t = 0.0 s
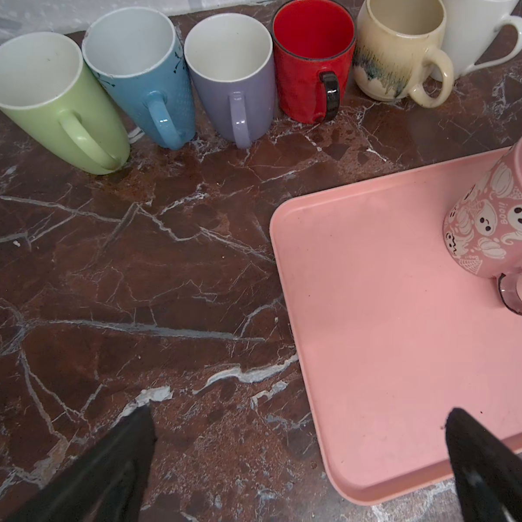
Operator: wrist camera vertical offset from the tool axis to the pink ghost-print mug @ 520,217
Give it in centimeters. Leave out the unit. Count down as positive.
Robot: -1.4
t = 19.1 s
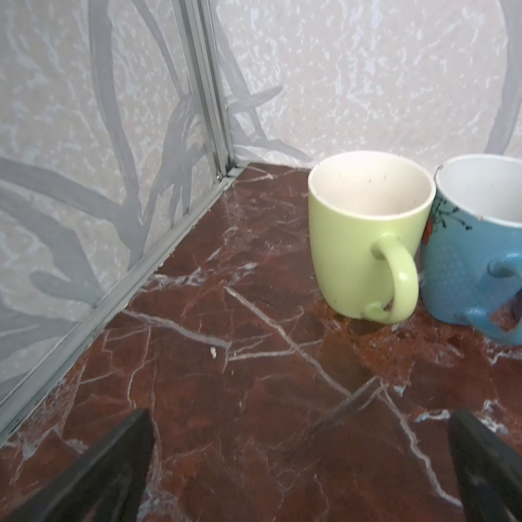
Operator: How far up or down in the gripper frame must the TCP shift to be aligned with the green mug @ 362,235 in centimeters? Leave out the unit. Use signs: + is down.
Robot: -2.3
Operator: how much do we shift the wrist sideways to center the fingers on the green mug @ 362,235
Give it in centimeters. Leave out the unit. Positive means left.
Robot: -3.4
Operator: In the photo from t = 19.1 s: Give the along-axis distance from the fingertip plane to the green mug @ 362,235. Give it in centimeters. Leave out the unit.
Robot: 9.6
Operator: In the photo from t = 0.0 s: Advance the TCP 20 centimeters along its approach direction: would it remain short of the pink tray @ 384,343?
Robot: Nope.
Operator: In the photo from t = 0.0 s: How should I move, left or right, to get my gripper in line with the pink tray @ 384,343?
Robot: right
